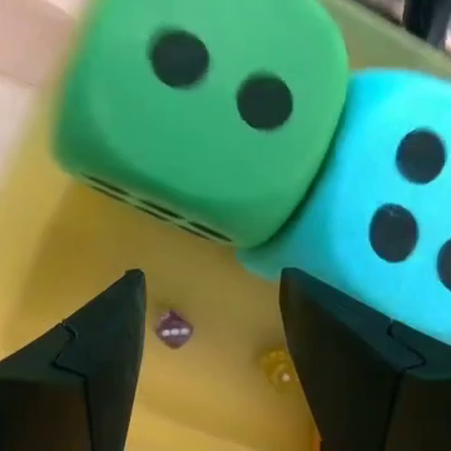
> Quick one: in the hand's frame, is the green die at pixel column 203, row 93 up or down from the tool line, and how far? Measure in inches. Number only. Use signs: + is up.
2
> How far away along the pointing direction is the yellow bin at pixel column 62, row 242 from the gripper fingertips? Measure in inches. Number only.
3
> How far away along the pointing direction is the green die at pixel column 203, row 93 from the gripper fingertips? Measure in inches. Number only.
1
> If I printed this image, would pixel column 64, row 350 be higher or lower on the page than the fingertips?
Lower
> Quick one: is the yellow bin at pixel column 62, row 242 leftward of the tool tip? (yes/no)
Yes
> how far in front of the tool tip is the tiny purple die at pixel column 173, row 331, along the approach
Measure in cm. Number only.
7
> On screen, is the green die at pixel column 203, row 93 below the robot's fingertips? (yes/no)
No
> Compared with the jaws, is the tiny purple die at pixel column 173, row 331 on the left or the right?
left
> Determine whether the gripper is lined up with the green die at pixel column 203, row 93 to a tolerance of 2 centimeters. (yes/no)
No
